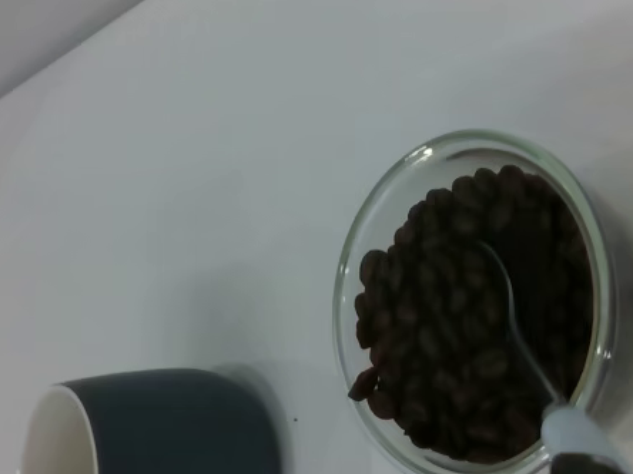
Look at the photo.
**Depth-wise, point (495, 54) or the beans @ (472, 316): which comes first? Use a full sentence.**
Measured from the camera, the closer of point (495, 54) and the beans @ (472, 316) is the beans @ (472, 316).

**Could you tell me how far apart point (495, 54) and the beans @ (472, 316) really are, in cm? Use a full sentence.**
The vector from point (495, 54) to the beans @ (472, 316) has a length of 12.8 cm.

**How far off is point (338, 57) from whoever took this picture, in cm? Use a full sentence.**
Relative to the camera, point (338, 57) sits at a depth of 37.9 cm.

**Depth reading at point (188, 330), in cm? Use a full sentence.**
In this image, the depth of point (188, 330) is roughly 44.6 cm.

